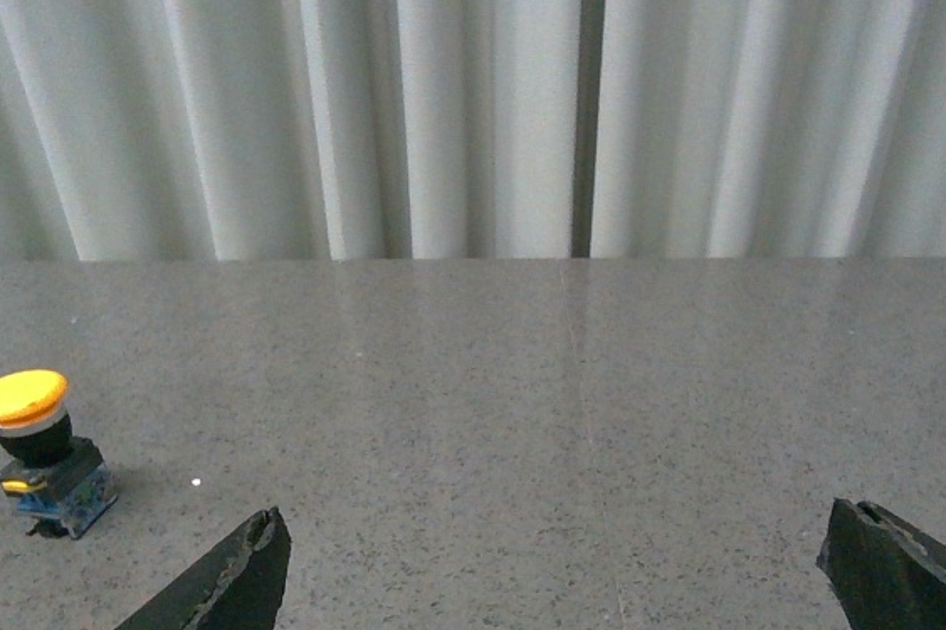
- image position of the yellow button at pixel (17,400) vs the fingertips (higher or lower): higher
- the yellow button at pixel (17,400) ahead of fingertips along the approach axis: 7 in
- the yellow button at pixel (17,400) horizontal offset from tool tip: left: 9 in
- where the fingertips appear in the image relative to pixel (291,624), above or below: above
